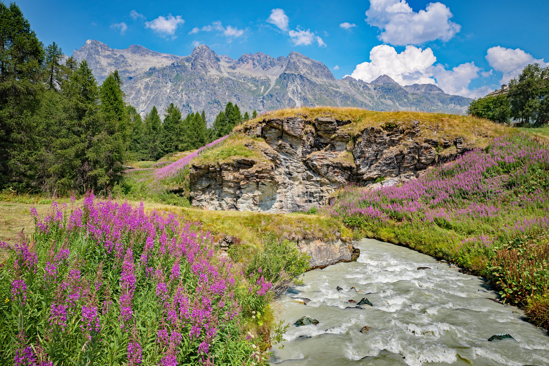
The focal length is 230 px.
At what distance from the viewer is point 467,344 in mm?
4930

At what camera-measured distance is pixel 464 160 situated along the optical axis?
1620cm

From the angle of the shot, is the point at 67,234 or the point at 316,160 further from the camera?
the point at 316,160

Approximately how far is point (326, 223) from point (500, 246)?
6.14m

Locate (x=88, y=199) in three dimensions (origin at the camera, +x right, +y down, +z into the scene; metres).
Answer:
(-4.18, 0.38, 5.22)

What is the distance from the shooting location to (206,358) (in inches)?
128

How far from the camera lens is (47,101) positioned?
23.4 m

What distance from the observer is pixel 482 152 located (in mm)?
16219

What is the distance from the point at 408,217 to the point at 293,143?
10939mm

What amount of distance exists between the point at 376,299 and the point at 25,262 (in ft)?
25.6

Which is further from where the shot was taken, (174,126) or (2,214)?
(174,126)

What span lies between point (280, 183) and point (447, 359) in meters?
15.9

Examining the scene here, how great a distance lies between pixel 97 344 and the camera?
231cm

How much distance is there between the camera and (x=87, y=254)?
3.97 metres

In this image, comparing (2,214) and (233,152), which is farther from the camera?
(233,152)

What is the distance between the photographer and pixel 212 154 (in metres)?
18.9

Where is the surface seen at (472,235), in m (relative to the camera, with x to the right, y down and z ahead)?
(8.70, 2.30, 10.19)

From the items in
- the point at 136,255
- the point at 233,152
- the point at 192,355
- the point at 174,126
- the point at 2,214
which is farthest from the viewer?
the point at 174,126

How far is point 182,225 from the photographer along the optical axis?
6758 millimetres

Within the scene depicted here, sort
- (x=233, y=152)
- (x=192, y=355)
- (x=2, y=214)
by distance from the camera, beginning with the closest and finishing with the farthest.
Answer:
(x=192, y=355) < (x=2, y=214) < (x=233, y=152)

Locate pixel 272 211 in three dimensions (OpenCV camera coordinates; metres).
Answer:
(-0.18, 2.32, 18.77)

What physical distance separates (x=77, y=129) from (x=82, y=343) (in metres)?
18.5

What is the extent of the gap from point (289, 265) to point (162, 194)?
46.9 feet
